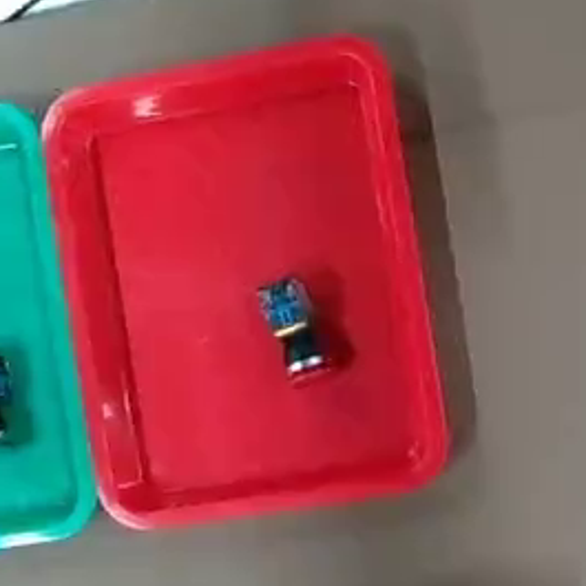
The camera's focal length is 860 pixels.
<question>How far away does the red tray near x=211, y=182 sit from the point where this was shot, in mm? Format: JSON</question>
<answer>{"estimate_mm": 650}</answer>
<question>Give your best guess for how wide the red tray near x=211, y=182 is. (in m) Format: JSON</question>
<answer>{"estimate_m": 0.261}</answer>
